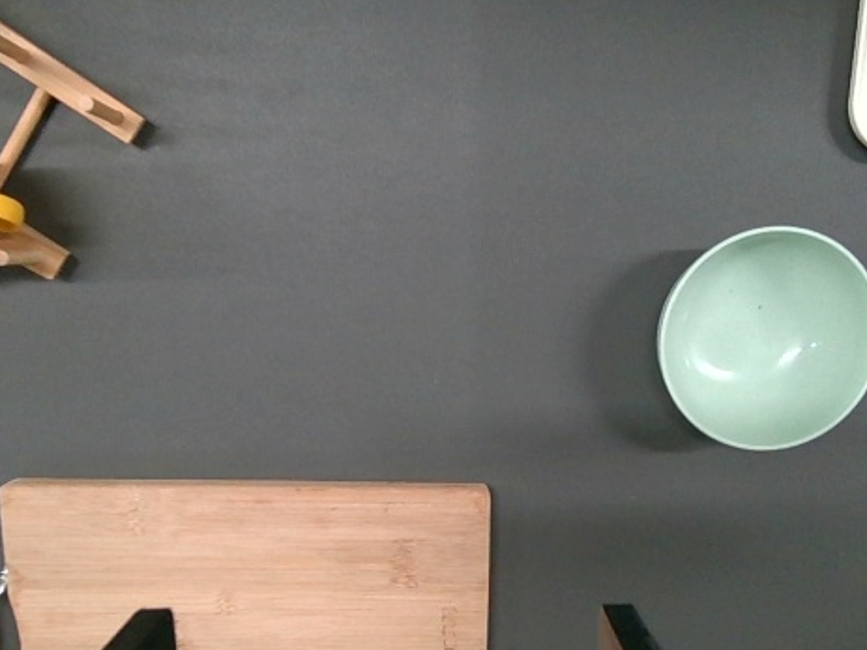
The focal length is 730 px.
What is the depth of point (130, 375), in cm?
48.5
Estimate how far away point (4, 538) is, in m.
0.489
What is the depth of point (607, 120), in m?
0.459
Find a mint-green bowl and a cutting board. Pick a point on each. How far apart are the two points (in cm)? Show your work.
Mint-green bowl: pixel (774, 319), depth: about 46.9 cm
Cutting board: pixel (328, 604), depth: about 49.7 cm
Offset across the image: about 35.1 cm
Depth offset = 49.7 - 46.9 = 2.8 cm
Distance = sqrt(offset across the image^2 + depth offset^2) = sqrt(35.1^2 + 2.8^2) = 35.2 cm
